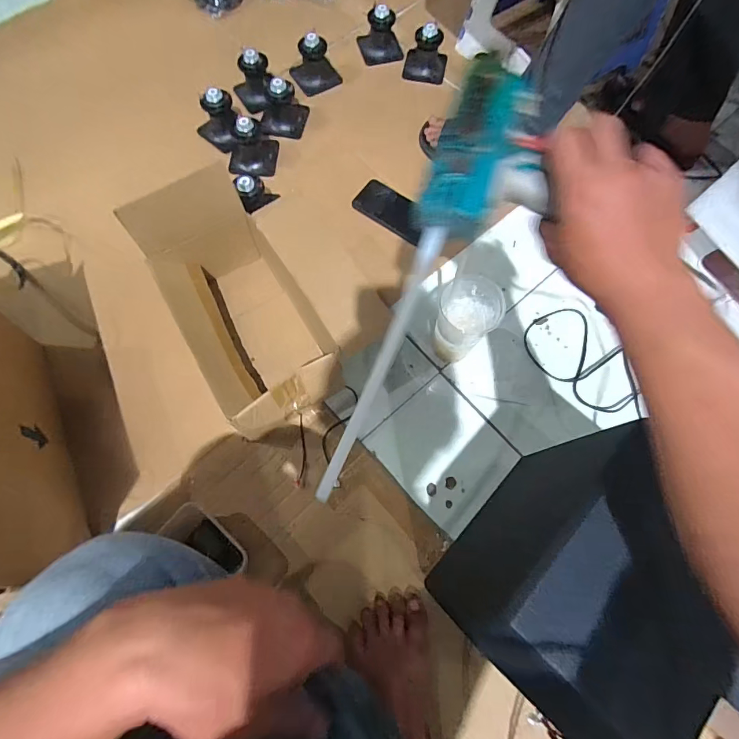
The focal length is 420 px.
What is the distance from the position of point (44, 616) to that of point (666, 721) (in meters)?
0.436

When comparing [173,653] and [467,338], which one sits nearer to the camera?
[173,653]

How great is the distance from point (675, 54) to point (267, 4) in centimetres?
92.1

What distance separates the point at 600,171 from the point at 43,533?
68.0 centimetres

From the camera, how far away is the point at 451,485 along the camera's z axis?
2.184ft

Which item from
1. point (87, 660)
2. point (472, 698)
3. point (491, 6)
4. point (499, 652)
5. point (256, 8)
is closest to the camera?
point (87, 660)

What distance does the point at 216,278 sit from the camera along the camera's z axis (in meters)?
0.752

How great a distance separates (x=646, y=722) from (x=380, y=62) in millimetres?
1186

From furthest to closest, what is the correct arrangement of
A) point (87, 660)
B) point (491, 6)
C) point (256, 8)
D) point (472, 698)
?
point (256, 8) > point (491, 6) > point (472, 698) > point (87, 660)

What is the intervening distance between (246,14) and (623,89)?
2.994 ft

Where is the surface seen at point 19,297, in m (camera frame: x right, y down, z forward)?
(-0.577, -0.119, 0.687)

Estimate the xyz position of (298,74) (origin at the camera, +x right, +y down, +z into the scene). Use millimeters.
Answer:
(-159, -663, 937)

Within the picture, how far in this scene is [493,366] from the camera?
0.727 meters

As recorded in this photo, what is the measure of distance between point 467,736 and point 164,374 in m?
0.679

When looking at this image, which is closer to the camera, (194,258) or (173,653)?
(173,653)

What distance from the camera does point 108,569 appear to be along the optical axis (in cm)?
29.4

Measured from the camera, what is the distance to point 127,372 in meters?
0.692

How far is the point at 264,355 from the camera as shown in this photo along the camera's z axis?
2.357 ft

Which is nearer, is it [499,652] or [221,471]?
[499,652]

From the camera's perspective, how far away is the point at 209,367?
0.595m

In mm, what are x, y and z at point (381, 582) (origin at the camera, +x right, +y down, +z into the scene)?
(17, 313, 616)

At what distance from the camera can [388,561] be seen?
2.055 ft

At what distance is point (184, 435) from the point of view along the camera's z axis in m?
0.674
